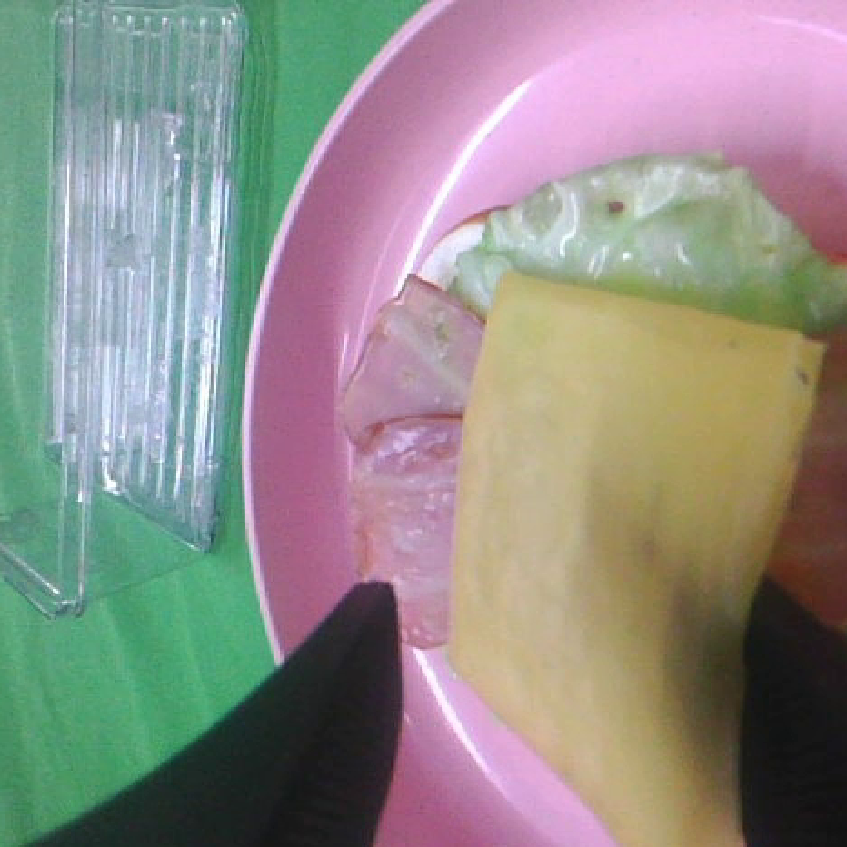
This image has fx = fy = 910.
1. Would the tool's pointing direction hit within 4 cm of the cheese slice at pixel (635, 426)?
Yes
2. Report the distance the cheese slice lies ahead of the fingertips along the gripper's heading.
1.3 cm
